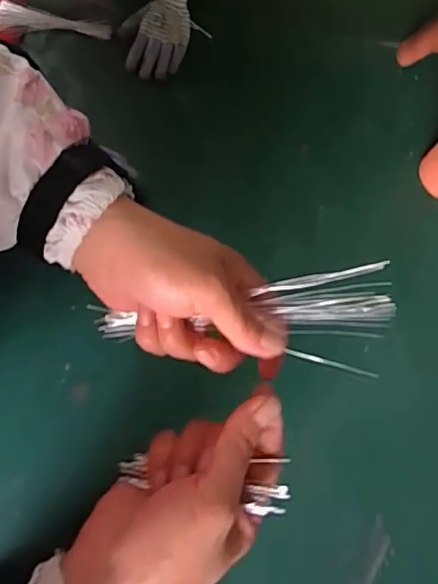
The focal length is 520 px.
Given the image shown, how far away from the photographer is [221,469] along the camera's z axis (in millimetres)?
310

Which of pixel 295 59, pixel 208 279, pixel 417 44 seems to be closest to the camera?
pixel 208 279

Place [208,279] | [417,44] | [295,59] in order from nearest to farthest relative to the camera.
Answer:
[208,279] → [417,44] → [295,59]

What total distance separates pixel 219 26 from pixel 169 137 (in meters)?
0.22

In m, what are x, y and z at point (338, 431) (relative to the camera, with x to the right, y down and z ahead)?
(0.182, 0.190, 0.859)

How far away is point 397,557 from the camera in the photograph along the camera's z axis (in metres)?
0.79

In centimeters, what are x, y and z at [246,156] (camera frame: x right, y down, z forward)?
(4.7, -23.4, 85.3)

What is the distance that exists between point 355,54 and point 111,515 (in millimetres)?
812

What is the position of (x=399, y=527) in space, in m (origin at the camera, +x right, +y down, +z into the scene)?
(0.248, 0.296, 0.807)

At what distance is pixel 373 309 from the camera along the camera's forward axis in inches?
13.17

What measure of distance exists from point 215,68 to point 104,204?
64.1 centimetres

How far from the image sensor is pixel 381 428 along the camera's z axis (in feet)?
2.80

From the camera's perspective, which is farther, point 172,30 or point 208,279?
point 172,30

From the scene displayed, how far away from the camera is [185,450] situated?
0.34 m

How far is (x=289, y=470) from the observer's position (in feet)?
2.79

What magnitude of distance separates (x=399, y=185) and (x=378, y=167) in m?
0.05

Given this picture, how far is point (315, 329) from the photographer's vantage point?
0.35 m

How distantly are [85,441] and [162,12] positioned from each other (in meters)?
0.65

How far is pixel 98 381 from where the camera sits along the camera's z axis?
795mm

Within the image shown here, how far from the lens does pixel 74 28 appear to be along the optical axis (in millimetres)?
788

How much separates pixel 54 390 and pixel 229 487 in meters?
0.54

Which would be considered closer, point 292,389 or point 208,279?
point 208,279
